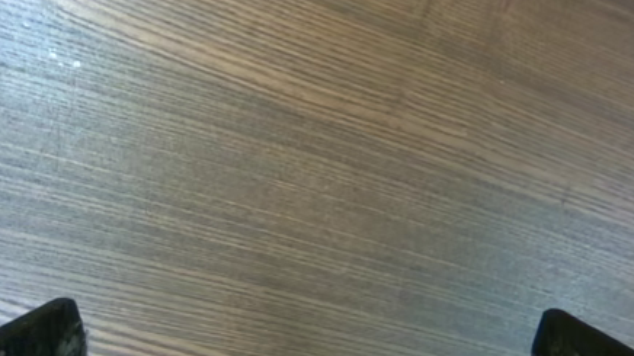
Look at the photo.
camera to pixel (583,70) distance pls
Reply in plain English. Estimated at 24.5 cm.
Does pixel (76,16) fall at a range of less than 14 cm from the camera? nope
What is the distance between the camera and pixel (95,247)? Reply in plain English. It's 20.9 cm away.
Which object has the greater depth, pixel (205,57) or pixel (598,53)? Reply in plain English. Pixel (598,53), it's more distant.
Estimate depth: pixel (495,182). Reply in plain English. Somewhere near 24.0 cm.
